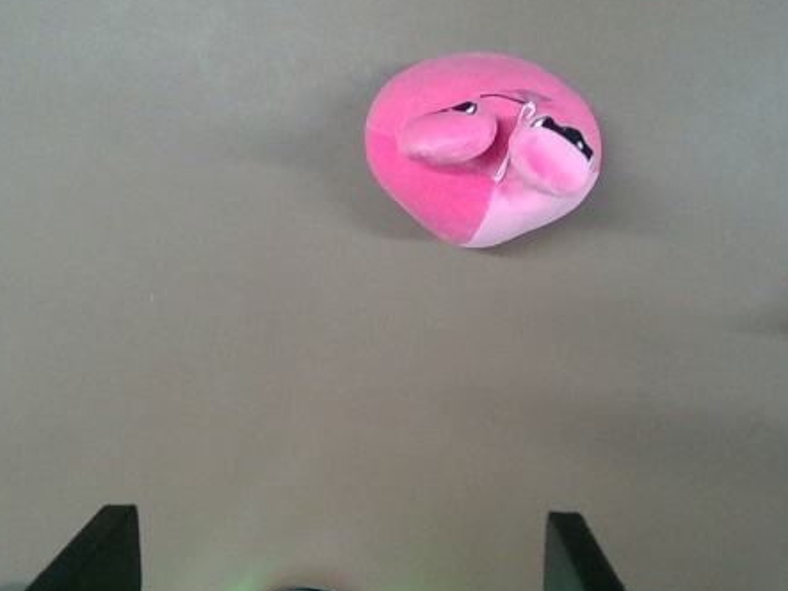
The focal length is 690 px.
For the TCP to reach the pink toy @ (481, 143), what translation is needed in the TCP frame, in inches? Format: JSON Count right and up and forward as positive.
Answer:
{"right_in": 2.7, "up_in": 5.1, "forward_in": 10.4}
